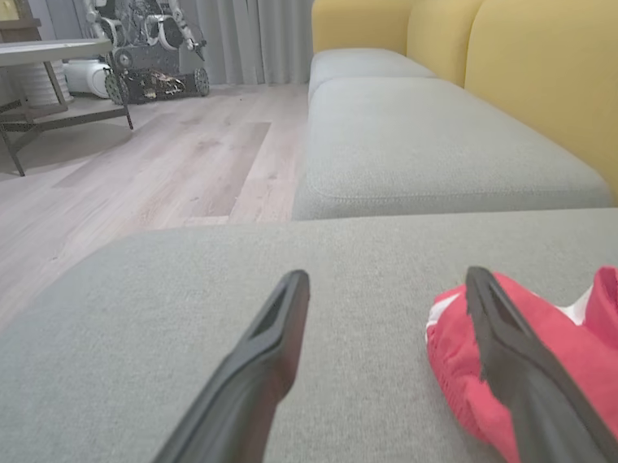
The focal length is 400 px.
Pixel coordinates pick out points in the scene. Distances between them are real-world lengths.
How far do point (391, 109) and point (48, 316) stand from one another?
855mm

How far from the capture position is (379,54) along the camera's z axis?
7.438 feet

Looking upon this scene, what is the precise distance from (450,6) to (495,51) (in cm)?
60.1

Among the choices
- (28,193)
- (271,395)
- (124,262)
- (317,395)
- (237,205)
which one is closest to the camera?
(271,395)

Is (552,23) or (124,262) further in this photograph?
(552,23)

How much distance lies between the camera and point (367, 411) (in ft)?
0.771

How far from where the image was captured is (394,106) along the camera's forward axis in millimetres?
1023

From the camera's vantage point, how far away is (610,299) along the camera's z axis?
21.7 cm

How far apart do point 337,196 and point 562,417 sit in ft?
1.934

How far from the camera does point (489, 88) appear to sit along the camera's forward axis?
1.247 m

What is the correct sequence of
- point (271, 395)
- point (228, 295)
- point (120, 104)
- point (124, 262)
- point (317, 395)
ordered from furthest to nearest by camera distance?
point (120, 104)
point (124, 262)
point (228, 295)
point (317, 395)
point (271, 395)

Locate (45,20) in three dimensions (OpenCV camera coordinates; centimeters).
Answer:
(-201.7, -163.8, 345.3)

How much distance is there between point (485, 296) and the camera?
3.40 inches

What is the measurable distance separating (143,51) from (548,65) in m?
2.944

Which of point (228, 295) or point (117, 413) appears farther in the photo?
point (228, 295)

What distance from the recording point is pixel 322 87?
146.7 cm

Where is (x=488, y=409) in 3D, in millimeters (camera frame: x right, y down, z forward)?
(83, 84, 171)

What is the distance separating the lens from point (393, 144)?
29.07 inches

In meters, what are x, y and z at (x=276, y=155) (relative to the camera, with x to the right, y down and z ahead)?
(-0.141, -0.347, 1.886)

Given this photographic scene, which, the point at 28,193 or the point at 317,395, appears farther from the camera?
the point at 28,193

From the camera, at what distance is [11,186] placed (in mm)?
1731

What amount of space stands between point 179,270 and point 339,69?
1664 millimetres
